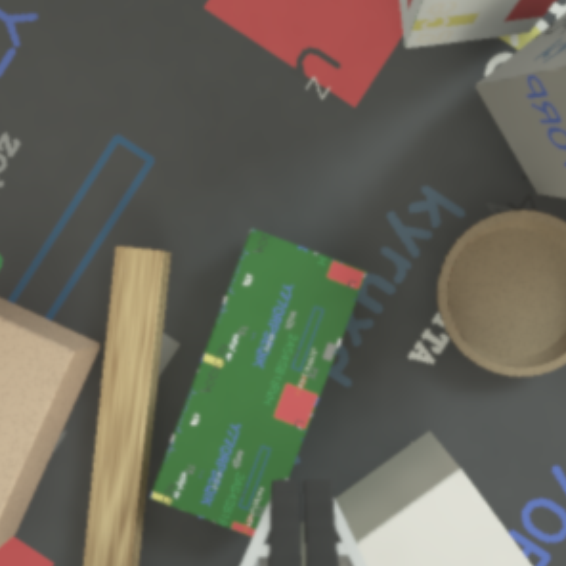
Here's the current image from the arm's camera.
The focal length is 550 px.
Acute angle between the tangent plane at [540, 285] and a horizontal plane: 0°
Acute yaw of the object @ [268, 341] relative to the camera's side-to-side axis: 69°
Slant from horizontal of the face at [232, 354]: 0°
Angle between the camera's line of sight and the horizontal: 87°
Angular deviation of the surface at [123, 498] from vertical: 90°
